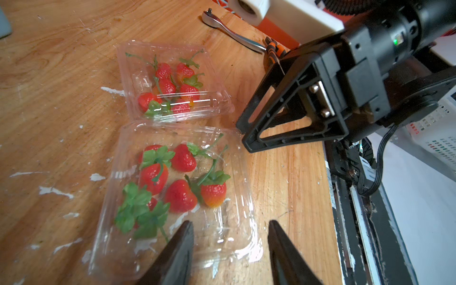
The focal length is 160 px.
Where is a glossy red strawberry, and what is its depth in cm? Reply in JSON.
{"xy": [179, 196], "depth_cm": 13.7}
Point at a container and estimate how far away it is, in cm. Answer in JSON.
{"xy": [200, 99], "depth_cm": 19.2}
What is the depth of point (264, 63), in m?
0.340
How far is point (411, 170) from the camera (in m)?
0.363
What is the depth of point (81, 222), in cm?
11.1
